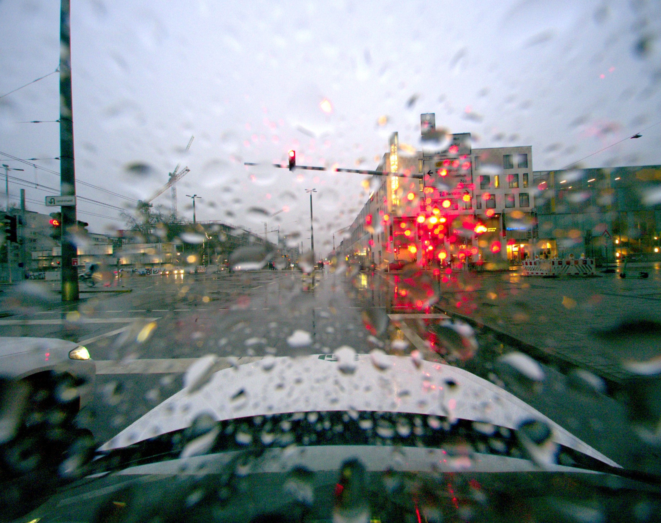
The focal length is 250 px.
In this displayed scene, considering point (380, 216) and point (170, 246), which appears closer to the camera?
point (380, 216)

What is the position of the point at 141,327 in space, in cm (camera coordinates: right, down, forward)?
(-482, 164, 616)

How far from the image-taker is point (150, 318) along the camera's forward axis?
6809 millimetres

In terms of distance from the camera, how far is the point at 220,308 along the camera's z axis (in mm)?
8014

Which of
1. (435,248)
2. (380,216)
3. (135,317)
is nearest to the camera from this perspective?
(135,317)

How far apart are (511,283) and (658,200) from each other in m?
63.4

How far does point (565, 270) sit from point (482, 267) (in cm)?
875

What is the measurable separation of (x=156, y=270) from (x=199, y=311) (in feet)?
233

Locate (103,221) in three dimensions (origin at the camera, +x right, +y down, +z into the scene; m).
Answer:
(-10.17, -1.67, 10.86)

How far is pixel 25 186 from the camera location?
9.37m

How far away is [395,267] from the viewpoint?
107ft

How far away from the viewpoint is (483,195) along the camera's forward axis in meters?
10.2

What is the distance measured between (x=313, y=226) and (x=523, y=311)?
4132 centimetres

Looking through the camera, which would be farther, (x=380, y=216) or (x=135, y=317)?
(x=380, y=216)

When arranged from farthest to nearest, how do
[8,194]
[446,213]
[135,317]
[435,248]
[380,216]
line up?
[435,248] → [380,216] → [446,213] → [8,194] → [135,317]

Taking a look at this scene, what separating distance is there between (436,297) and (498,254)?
153ft

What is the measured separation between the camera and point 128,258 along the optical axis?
66650mm

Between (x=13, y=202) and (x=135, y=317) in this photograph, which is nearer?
(x=135, y=317)

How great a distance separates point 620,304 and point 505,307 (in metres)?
2.70

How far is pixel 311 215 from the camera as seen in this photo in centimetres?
4567

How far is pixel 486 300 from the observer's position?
8.27 m

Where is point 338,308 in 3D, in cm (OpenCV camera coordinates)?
(10, 151, 774)

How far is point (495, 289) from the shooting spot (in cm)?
1062
